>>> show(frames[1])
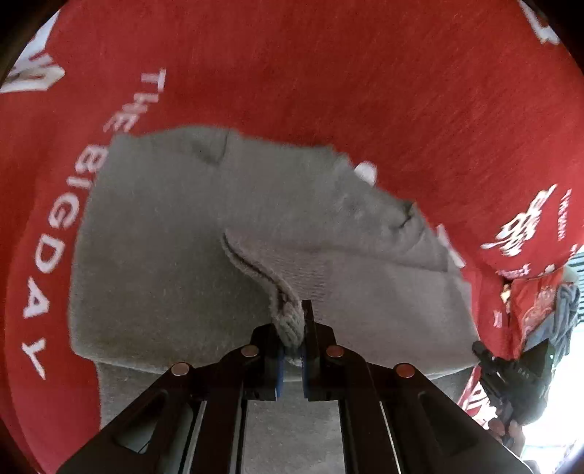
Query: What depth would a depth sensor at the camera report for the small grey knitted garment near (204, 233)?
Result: about 13.8 centimetres
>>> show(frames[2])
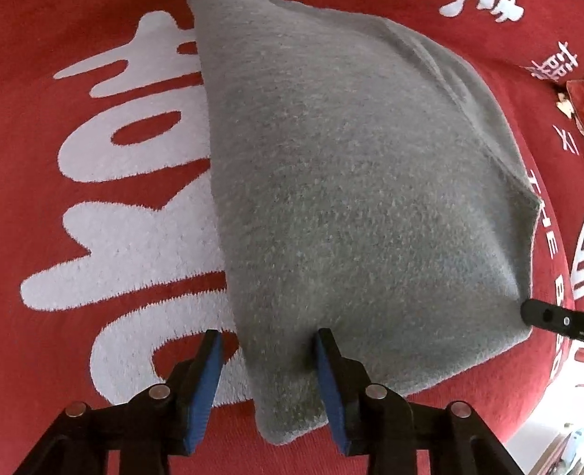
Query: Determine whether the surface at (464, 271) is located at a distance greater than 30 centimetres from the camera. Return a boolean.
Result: false
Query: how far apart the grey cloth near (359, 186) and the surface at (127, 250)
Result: about 12.1 centimetres
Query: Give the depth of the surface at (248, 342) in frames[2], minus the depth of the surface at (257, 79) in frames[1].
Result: -2.9 centimetres
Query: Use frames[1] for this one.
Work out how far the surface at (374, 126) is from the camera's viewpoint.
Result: about 17.5 centimetres
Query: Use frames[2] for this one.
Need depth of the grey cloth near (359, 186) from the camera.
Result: about 13.5 centimetres
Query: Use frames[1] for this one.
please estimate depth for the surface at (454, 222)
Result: about 30.0 centimetres
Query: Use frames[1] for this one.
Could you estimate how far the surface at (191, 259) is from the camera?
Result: about 12.9 centimetres
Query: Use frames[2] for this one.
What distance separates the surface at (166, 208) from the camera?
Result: about 14.2 centimetres
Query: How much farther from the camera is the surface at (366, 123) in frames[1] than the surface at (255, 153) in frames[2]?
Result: 4.0 centimetres
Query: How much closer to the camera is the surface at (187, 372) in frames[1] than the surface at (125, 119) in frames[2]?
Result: 8.9 centimetres
